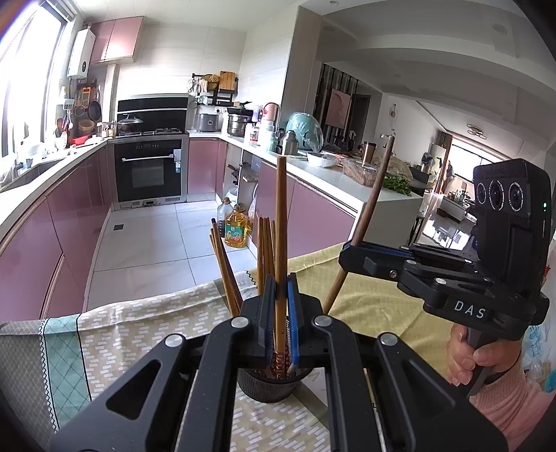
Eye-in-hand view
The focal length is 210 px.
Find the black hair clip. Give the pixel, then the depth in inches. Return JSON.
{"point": null, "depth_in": null}
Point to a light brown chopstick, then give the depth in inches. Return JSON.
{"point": [281, 222], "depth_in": 4.6}
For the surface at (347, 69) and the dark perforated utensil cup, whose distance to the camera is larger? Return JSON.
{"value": "surface at (347, 69)"}
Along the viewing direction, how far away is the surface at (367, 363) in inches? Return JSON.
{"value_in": 2.4}
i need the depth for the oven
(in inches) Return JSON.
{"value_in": 73.3}
